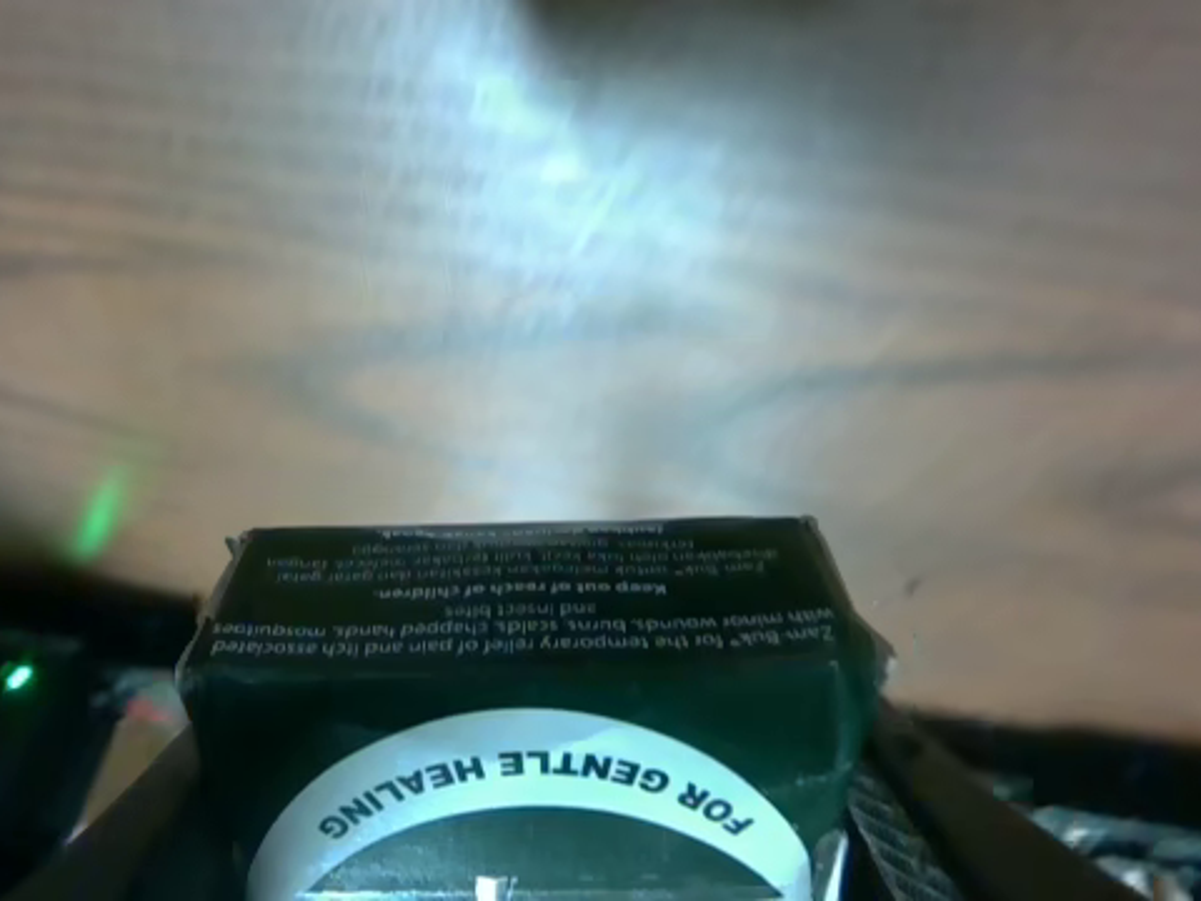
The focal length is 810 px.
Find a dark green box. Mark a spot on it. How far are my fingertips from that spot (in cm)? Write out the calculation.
Where the fingertips would meet: at (503, 745), depth ≈ 9.5 cm
Dark green box: at (526, 677), depth ≈ 6.3 cm
Ahead = object depth − fingertip depth = 6.3 − 9.5 = -3.2 cm
Right of the fingertips ≈ 0.2 cm
Down from the fingertips ≈ -1.7 cm
Straight-line distance = √(ahead² + right² + down²) = √((-3.2)² + 0.2² + (-1.7)²) = 3.6 cm
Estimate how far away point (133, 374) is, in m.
0.205
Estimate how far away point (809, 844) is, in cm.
7.0
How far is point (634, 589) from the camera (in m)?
0.070
